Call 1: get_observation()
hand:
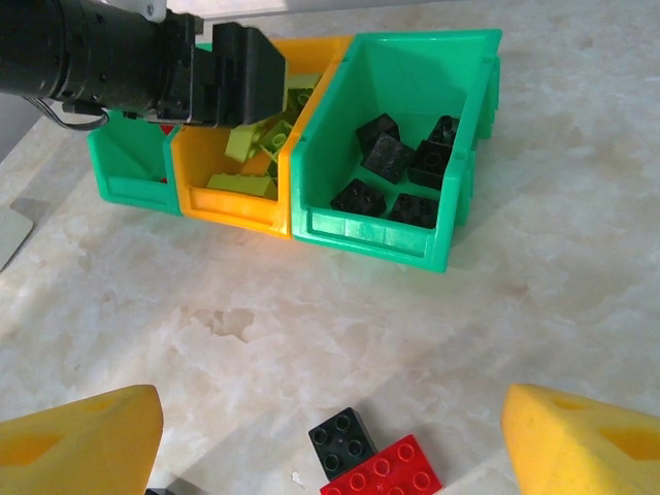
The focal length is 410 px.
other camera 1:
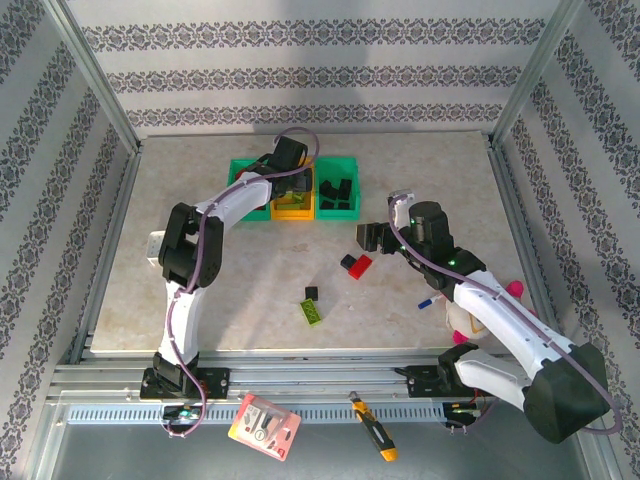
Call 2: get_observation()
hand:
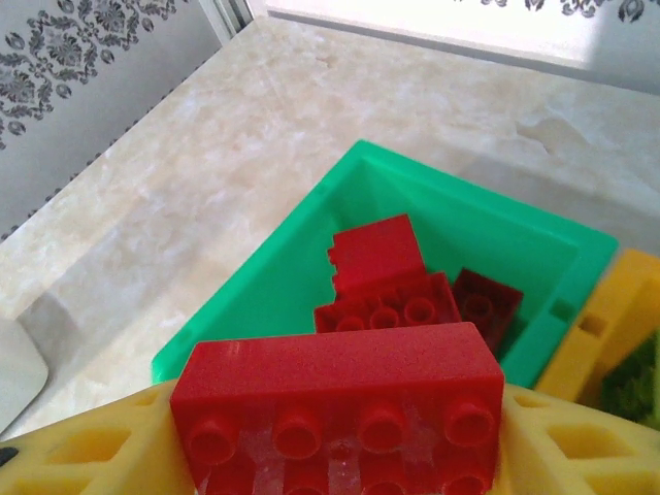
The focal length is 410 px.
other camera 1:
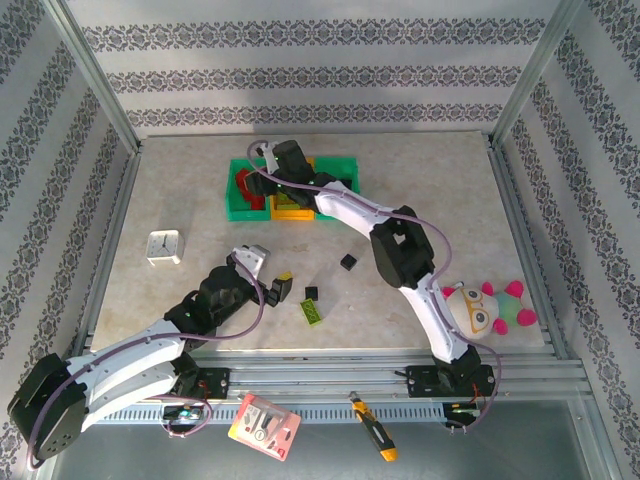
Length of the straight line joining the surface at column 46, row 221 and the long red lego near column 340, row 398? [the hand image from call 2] 41.0 centimetres
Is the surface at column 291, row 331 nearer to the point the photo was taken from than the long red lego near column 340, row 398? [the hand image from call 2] no
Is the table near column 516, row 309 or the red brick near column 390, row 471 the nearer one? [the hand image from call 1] the red brick
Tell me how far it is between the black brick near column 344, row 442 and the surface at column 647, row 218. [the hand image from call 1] 25.2 centimetres
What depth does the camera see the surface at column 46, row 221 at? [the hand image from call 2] 37.9 centimetres
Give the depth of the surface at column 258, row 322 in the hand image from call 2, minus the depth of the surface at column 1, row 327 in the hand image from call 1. -22.3 centimetres
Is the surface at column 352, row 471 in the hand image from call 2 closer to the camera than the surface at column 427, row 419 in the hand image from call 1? yes
